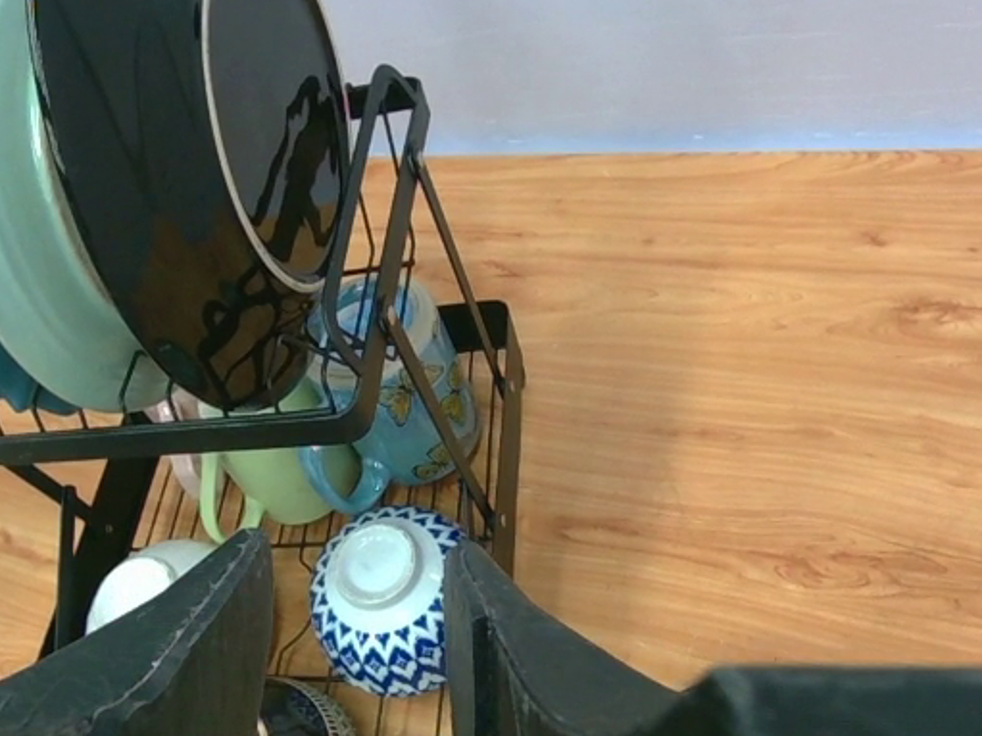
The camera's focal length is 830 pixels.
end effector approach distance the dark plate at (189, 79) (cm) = 16.2
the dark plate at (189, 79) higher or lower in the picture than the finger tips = higher
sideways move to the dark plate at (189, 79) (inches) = left by 2.1
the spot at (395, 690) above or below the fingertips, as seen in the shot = below
